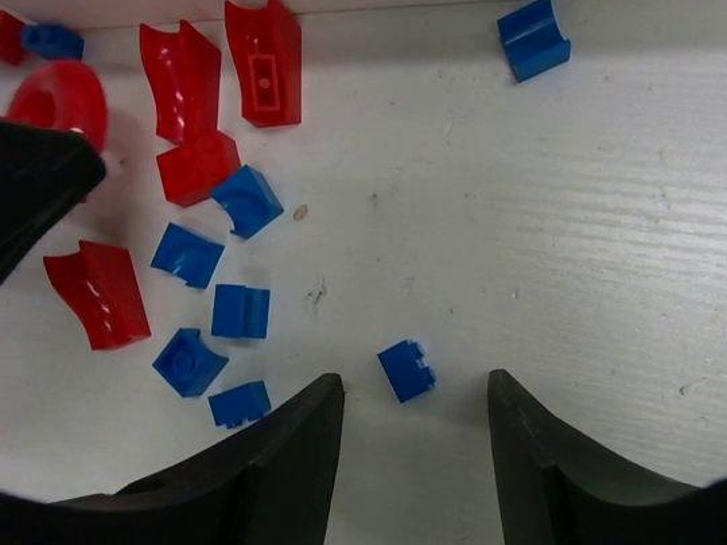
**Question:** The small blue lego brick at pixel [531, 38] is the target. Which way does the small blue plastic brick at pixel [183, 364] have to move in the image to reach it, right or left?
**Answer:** right

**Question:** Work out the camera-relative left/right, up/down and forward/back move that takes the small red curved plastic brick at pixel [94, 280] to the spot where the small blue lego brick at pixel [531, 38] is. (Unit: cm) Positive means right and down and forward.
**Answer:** (+13.5, -6.7, -1.9)

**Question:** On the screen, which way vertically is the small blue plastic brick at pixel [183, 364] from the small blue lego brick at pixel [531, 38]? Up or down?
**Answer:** down

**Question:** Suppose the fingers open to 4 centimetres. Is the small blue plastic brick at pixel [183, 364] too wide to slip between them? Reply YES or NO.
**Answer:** NO

